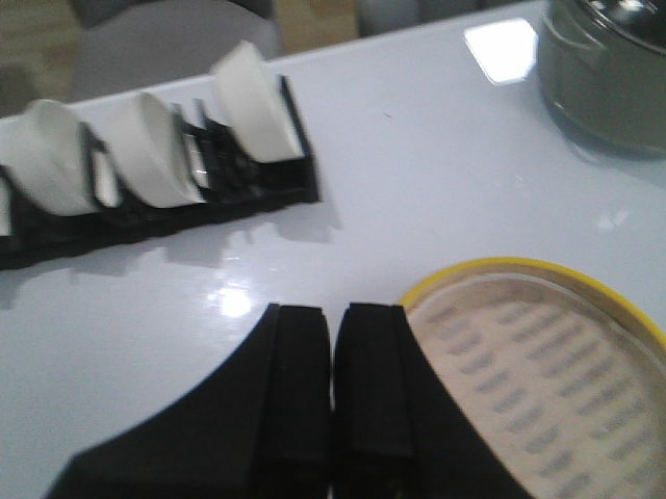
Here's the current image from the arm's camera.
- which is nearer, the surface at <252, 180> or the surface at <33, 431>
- Going with the surface at <33, 431>.
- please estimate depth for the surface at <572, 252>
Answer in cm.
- The depth is 53.9 centimeters.
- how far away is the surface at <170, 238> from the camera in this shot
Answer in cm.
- Around 55.7 centimeters.
